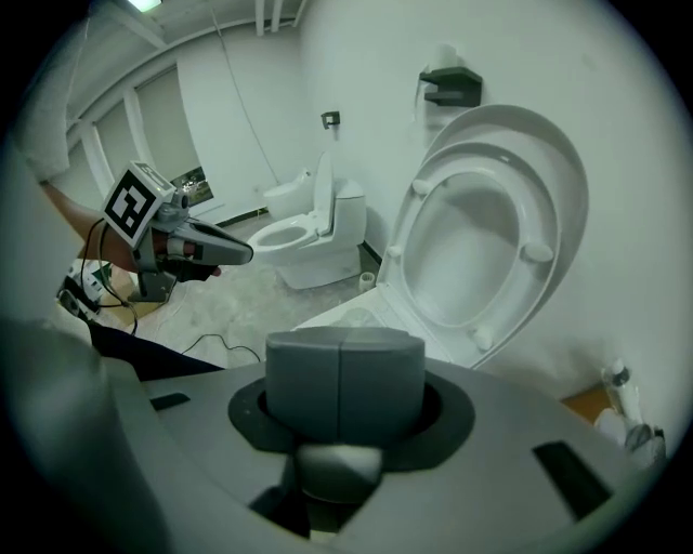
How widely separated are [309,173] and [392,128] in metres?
1.203

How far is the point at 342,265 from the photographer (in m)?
1.162

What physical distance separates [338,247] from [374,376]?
0.941m

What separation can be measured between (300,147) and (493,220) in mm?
2526

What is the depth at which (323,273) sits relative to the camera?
1.132 m

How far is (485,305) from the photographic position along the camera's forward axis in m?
0.277

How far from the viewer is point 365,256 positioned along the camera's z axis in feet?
4.597

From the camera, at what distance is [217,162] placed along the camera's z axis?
1.635 meters

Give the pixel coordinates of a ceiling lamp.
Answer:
(144,5)

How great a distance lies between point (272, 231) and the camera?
1002 millimetres

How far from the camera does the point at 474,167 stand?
0.200m

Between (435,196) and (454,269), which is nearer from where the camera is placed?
(435,196)

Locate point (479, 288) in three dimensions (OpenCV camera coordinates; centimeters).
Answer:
(28.0, 3.6, 29.8)

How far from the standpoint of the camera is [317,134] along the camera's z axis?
5.076ft

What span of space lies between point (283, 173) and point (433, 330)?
8.577 ft

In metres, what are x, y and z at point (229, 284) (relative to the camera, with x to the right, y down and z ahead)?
(-1.069, 0.108, 1.256)

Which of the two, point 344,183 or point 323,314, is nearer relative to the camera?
point 323,314
